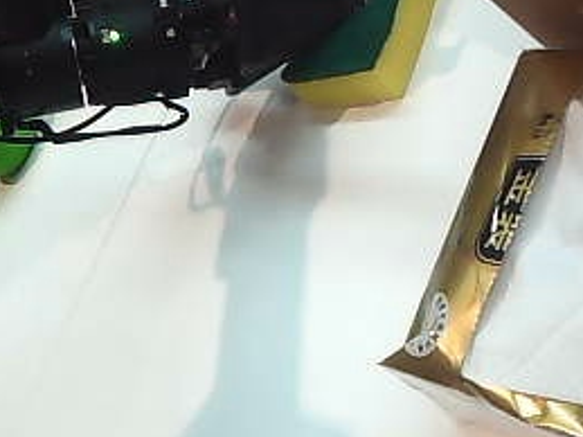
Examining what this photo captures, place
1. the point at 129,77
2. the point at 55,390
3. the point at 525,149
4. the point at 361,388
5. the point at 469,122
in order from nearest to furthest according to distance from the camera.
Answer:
the point at 525,149 → the point at 361,388 → the point at 469,122 → the point at 129,77 → the point at 55,390

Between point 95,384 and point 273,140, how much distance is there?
0.613 ft

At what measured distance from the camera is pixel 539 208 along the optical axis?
34.8cm

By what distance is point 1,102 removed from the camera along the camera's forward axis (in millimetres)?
512

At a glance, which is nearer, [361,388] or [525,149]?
[525,149]

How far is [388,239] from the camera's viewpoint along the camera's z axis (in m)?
0.493

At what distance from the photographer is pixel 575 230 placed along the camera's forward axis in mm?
336

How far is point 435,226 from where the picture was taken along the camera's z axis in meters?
0.474

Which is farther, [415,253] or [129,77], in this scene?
[129,77]

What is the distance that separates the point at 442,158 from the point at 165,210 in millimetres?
228

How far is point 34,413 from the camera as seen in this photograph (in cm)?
66.7

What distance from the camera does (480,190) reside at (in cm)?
37.4

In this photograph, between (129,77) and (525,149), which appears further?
(129,77)

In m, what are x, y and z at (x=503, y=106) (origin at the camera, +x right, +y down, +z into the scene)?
(0.078, -0.041, 0.390)

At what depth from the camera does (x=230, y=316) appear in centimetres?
55.8

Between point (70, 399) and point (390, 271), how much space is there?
0.262 metres

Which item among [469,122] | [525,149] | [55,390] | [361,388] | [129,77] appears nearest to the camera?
[525,149]

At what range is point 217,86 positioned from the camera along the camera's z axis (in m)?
0.565

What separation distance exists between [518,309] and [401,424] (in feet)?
0.378

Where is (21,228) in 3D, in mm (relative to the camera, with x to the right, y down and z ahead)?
(-218, 8, 816)

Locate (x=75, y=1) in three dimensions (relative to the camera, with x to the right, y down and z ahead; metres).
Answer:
(-0.111, -0.111, 0.527)

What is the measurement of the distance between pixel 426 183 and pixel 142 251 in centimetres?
23.3

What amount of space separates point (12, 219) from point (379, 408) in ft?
1.582
